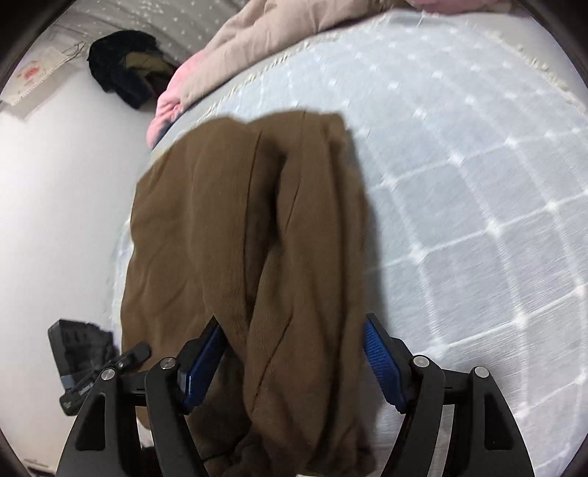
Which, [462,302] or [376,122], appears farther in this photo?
[376,122]

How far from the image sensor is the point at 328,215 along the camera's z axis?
0.13 meters

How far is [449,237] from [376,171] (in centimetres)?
9.1

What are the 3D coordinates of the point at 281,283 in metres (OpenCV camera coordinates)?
(-0.007, 0.013, 0.118)

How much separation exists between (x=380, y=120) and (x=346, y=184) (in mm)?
124

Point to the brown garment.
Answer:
(287, 239)

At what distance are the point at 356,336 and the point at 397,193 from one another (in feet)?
0.41

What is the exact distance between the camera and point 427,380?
63 millimetres

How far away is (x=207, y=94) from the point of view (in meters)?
0.62

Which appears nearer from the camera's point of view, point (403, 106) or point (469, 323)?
point (469, 323)

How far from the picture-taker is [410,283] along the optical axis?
0.15m

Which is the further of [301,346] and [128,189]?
[128,189]

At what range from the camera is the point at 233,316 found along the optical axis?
111mm

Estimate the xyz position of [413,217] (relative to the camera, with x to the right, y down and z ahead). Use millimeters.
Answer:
(95, -32, 162)

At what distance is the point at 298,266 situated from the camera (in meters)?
0.12

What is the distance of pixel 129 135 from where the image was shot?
127.9cm

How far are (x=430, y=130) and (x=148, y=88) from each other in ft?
6.96

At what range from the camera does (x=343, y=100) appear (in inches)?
9.61
